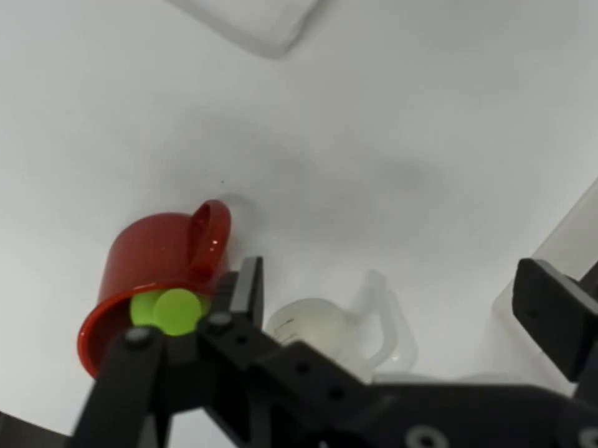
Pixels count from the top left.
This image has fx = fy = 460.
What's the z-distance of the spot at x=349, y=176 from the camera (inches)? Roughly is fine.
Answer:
12 inches.
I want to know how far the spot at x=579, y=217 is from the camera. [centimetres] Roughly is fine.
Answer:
35 centimetres.
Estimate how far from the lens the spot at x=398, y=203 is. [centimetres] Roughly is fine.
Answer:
33 centimetres.
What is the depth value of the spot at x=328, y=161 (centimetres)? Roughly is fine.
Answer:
30 centimetres.
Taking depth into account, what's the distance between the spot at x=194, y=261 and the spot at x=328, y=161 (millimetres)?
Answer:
114 millimetres.
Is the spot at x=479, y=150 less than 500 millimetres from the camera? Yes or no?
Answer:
Yes.
